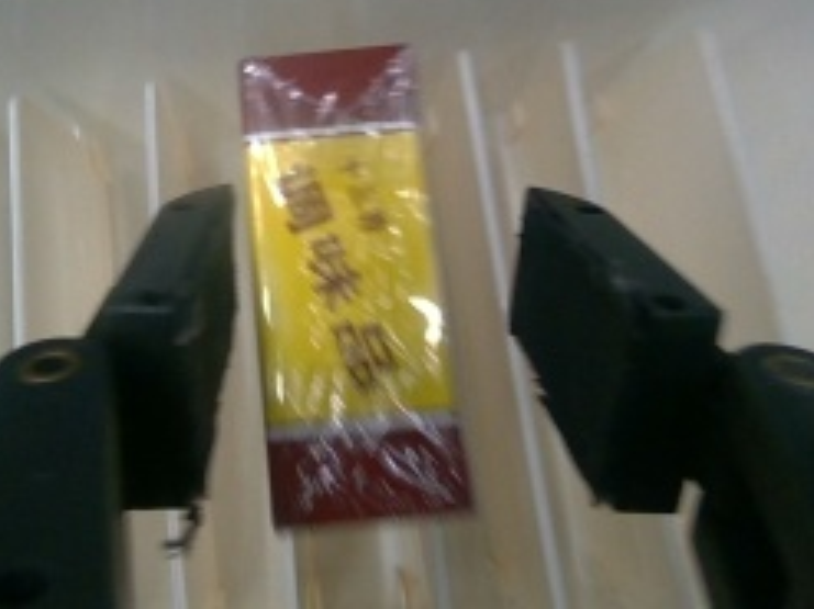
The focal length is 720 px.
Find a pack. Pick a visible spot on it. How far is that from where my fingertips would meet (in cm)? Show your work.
Where the fingertips would meet: at (362, 255), depth ~ 11.2 cm
Pack: at (357, 278), depth ~ 8.8 cm
Ahead = object depth - fingertip depth = 8.8 - 11.2 = -2.4 cm
Right of the fingertips ~ -0.2 cm
Down from the fingertips ~ 0.1 cm
Distance = sqrt(ahead**2 + right**2 + down**2) = sqrt((-2.4)**2 + (-0.2)**2 + 0.1**2) = 2.4 cm
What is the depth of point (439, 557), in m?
0.193
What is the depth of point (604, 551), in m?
0.190
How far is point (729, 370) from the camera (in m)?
0.069
